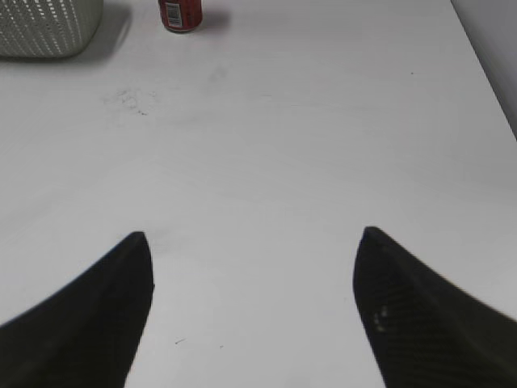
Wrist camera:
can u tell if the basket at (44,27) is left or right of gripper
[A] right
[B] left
[B] left
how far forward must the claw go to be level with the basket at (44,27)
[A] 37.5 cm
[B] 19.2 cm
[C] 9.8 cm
[A] 37.5 cm
